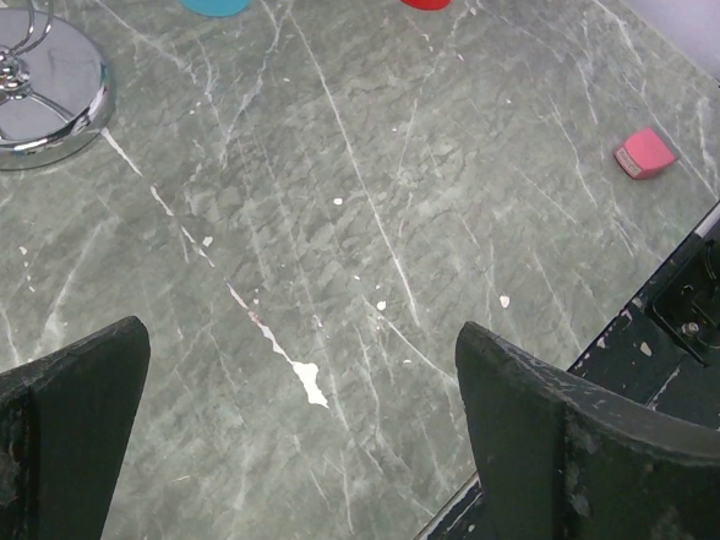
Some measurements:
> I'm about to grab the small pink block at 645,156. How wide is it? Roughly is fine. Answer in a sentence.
The span of the small pink block at 645,156 from edge to edge is 5 centimetres.
